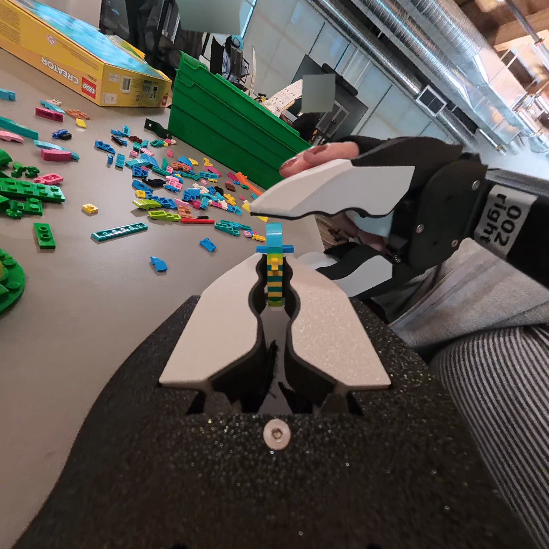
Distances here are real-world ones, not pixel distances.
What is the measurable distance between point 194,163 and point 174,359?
41.7 cm

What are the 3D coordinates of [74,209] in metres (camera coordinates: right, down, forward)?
(-0.168, -0.055, 0.194)

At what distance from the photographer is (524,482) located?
143 millimetres

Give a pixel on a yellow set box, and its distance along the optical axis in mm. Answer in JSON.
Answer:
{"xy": [89, 68], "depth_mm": 343}

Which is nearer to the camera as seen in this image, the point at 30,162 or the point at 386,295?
the point at 30,162

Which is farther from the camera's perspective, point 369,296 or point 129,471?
point 369,296

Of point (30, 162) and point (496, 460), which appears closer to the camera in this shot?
point (496, 460)

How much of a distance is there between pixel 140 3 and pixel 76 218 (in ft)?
7.05

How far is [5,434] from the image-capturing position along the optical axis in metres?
0.09

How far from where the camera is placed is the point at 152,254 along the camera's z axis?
0.20 m

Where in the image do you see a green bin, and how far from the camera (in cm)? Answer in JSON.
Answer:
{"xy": [226, 124], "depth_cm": 44.9}

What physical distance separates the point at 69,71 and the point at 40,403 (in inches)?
18.94

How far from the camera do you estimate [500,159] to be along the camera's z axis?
4941 mm

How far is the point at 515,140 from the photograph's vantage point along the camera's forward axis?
4.63m

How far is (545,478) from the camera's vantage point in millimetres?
138

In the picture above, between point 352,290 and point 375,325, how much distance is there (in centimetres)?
8.2

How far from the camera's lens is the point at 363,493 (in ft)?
0.14

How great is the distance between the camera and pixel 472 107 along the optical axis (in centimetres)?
443.9

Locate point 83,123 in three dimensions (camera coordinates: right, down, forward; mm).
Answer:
(-246, -195, 297)
